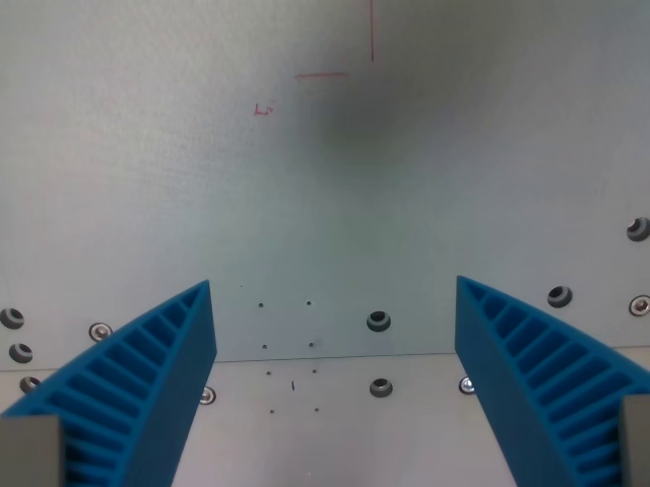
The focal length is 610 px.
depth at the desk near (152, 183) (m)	0.425
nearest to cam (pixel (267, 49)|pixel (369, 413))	pixel (267, 49)
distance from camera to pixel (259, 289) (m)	0.457
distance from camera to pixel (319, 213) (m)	0.434
